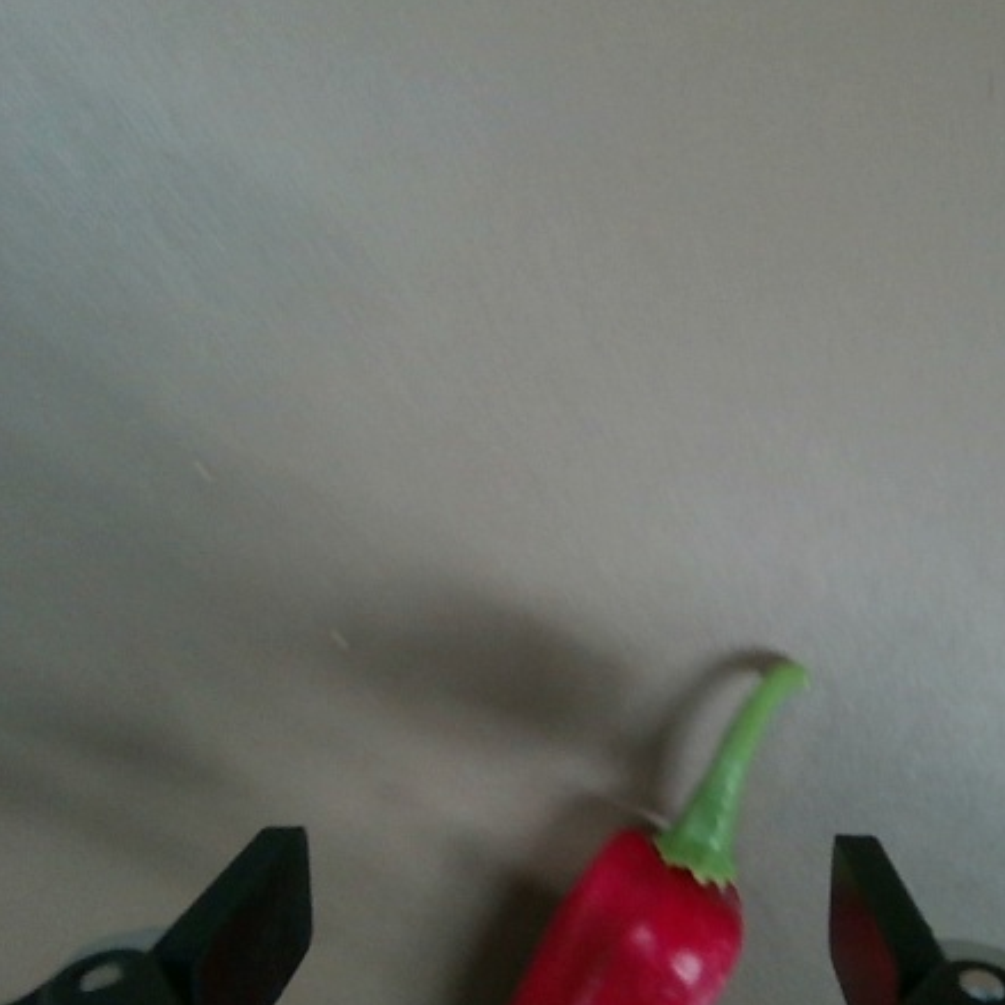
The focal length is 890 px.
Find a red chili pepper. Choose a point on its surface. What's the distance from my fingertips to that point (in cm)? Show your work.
Where the fingertips would meet: at (572, 885), depth ≈ 16.4 cm
Red chili pepper: at (644, 942), depth ≈ 17.8 cm
Forward = object depth − fingertip depth = 17.8 − 16.4 = 1.4 cm
Right of the fingertips ≈ 1.4 cm
Down from the fingertips ≈ 1.7 cm
Total distance = √(forward² + right² + down²) = √(1.4² + 1.4² + 1.7²) = 2.6 cm
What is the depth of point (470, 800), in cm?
19.4
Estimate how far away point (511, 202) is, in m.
0.18
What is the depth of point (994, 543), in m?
0.21
